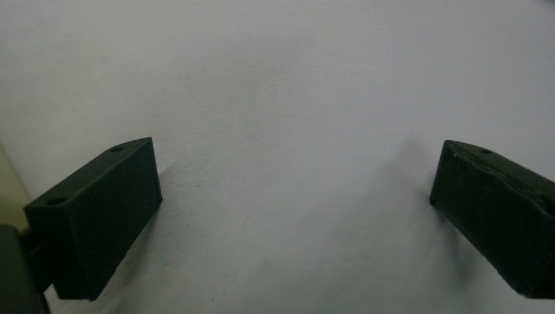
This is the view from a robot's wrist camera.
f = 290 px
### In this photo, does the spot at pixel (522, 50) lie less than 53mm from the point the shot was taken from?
No

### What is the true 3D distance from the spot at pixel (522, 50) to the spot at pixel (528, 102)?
3.0cm

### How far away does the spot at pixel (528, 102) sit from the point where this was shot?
11.6cm

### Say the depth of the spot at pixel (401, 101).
11.5cm

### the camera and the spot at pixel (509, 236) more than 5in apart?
No

